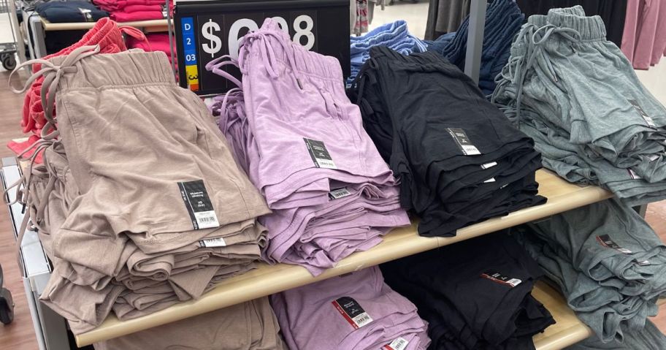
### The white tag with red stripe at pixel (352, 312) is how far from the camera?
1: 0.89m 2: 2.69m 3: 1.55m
3

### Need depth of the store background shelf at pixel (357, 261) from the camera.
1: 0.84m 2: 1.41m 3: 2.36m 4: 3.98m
2

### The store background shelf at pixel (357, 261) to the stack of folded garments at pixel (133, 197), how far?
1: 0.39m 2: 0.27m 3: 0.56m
1

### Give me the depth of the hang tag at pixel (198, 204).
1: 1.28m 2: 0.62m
1

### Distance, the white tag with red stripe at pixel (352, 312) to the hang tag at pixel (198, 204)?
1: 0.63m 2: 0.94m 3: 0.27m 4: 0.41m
4

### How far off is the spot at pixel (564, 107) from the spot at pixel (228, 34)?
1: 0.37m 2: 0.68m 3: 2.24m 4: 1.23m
2

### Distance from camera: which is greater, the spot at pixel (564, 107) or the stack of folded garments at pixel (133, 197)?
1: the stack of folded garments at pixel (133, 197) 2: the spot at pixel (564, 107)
2

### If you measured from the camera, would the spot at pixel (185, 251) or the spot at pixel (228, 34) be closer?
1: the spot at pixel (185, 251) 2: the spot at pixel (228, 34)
1

